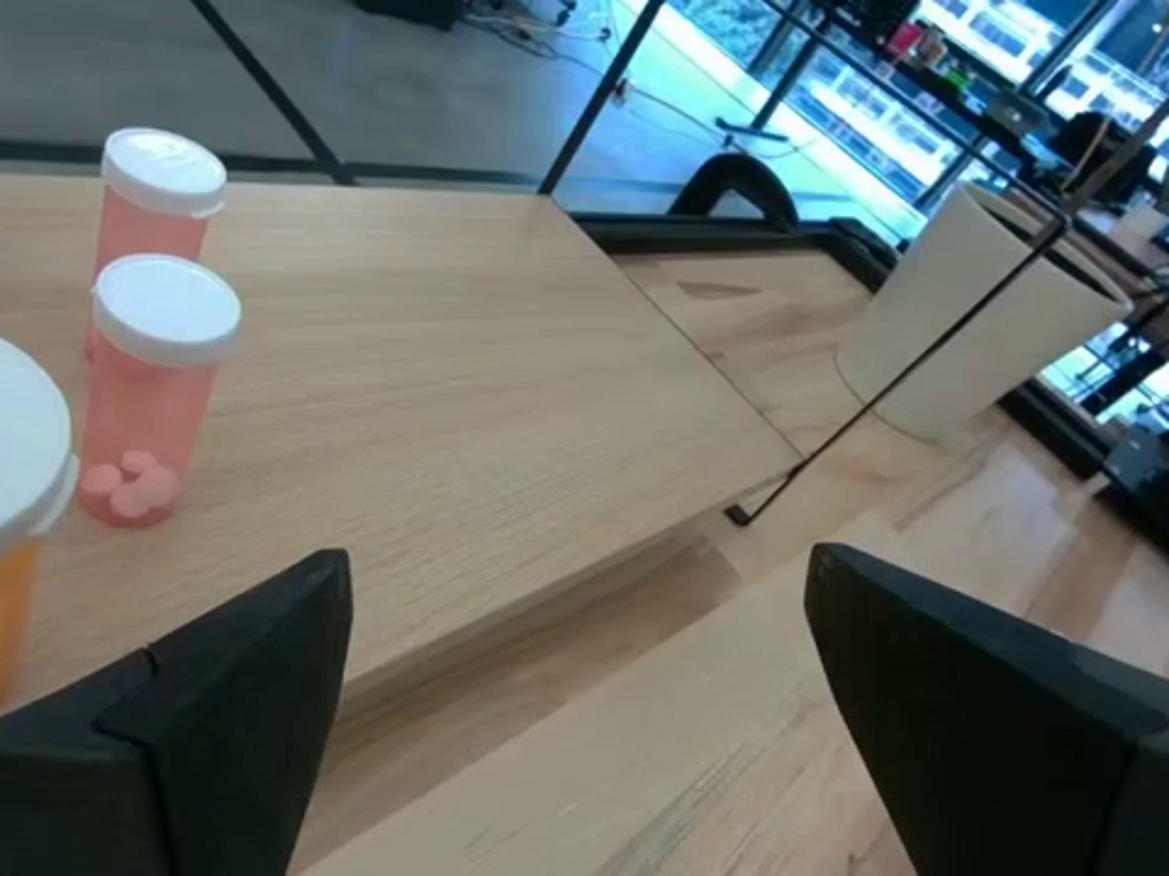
| the pink-filled bottle seen at column 166, row 305 physical width | 23 mm |
| farther one between the pink-filled bottle seen at column 166, row 305 and the plant pot seen at column 1060, row 305 | the plant pot |
